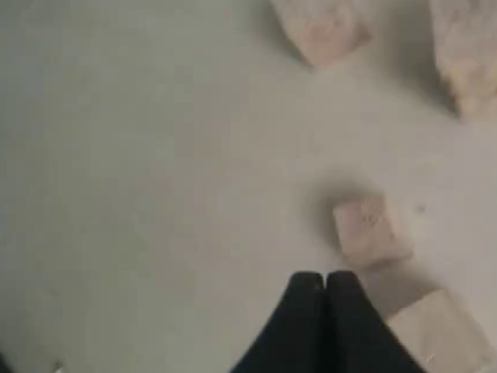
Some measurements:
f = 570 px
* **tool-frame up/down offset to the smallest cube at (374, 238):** down 11 cm
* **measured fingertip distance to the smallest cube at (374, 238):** 26 cm
